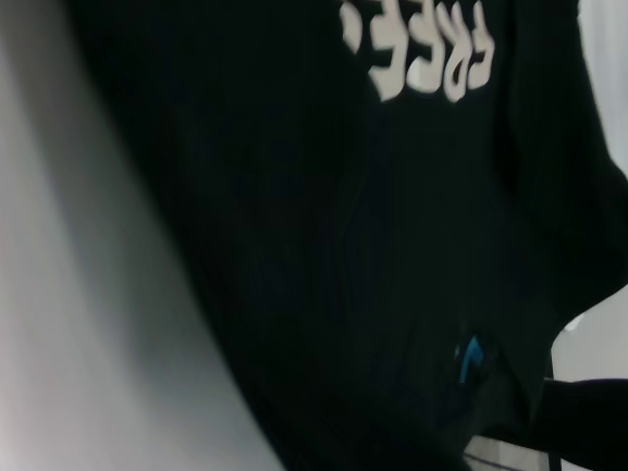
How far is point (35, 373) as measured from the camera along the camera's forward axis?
0.485 feet

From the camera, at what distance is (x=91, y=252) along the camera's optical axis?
0.161 metres

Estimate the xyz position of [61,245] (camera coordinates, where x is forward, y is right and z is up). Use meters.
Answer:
(0.154, -0.059, -0.002)

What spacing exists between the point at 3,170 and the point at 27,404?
2.04 inches

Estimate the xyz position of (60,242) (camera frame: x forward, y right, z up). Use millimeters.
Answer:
(154, -59, -2)

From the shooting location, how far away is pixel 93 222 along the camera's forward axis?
0.529 feet

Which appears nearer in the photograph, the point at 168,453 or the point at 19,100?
the point at 19,100

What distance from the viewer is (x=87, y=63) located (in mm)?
161

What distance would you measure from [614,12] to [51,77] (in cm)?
70.1

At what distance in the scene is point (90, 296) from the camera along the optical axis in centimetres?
16.0

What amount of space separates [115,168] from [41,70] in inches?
1.14

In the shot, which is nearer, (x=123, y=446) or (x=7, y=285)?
(x=7, y=285)

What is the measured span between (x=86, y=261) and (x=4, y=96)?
42 mm

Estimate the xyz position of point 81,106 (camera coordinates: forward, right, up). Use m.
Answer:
(0.159, -0.056, 0.031)

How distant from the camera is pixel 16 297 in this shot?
0.145 meters

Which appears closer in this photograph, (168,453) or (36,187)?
(36,187)

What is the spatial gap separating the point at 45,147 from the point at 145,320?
5.1 centimetres

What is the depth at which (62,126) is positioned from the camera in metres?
0.155

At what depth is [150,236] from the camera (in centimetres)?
17.6

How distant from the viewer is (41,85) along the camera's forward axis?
15.1cm
